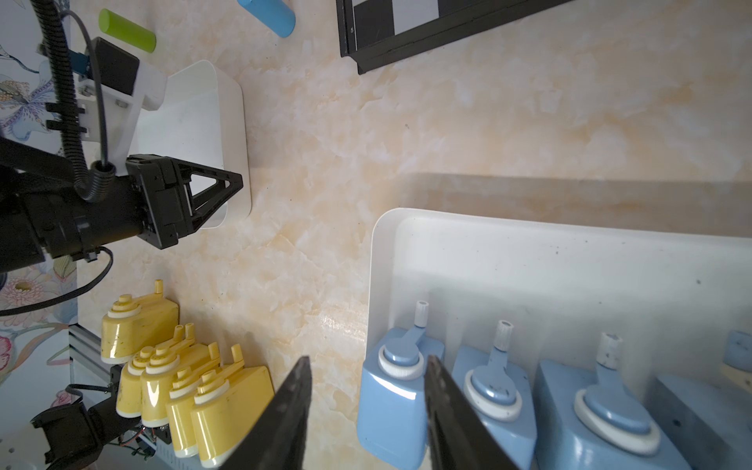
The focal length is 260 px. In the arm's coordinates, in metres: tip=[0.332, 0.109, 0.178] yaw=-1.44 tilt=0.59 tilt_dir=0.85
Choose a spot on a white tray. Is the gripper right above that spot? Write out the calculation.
White tray: at (662, 289)
Spot straight below the gripper: (441, 280)
Offset right in the picture ≈ 0.150 m
Offset up in the picture ≈ 0.008 m, ignoring height (the point only appears below the landing spot because of the viewpoint)
Picture right, in the arm's axes = (cos(yaw), sin(yaw)) = (cos(-1.44), sin(-1.44)) = (0.130, -0.991)
Picture up, in the arm's axes = (-sin(yaw), cos(yaw)) = (0.991, 0.130)
Move = offset right × picture right + offset up × picture up = 0.150 × (0.130, -0.991) + 0.008 × (0.991, 0.130) = (0.027, -0.148) m
Target = tip + move = (0.332, 0.109) + (0.027, -0.148) = (0.359, -0.039) m
Distance to move = √(0.027² + (-0.148)²) = 0.150 m
Lined up (within 0.02 m)? 0.150 ≥ 0.02, so no
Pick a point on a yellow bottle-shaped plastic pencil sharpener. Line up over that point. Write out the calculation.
Yellow bottle-shaped plastic pencil sharpener: at (139, 322)
Spot straight below the gripper: (441, 280)
Offset right in the picture ≈ -0.414 m
Offset up in the picture ≈ -0.086 m
Picture right, in the arm's axes = (cos(yaw), sin(yaw)) = (cos(-1.44), sin(-1.44)) = (0.130, -0.991)
Picture up, in the arm's axes = (-sin(yaw), cos(yaw)) = (0.991, 0.130)
Move = offset right × picture right + offset up × picture up = -0.414 × (0.130, -0.991) + (-0.086) × (0.991, 0.130) = (-0.139, 0.399) m
Target = tip + move = (0.332, 0.109) + (-0.139, 0.399) = (0.193, 0.508) m
Distance to move = √((-0.139)² + 0.399²) = 0.423 m
Lined up before the move (within 0.02 m)? 0.423 ≥ 0.02, so no
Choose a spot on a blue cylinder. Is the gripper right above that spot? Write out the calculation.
Blue cylinder: at (278, 17)
Spot straight below the gripper: (441, 280)
Offset right in the picture ≈ -0.167 m
Offset up in the picture ≈ 0.253 m
Picture right, in the arm's axes = (cos(yaw), sin(yaw)) = (cos(-1.44), sin(-1.44)) = (0.130, -0.991)
Picture up, in the arm's axes = (-sin(yaw), cos(yaw)) = (0.991, 0.130)
Move = offset right × picture right + offset up × picture up = -0.167 × (0.130, -0.991) + 0.253 × (0.991, 0.130) = (0.229, 0.198) m
Target = tip + move = (0.332, 0.109) + (0.229, 0.198) = (0.561, 0.307) m
Distance to move = √(0.229² + 0.198²) = 0.303 m
Lined up (within 0.02 m)? 0.303 ≥ 0.02, so no
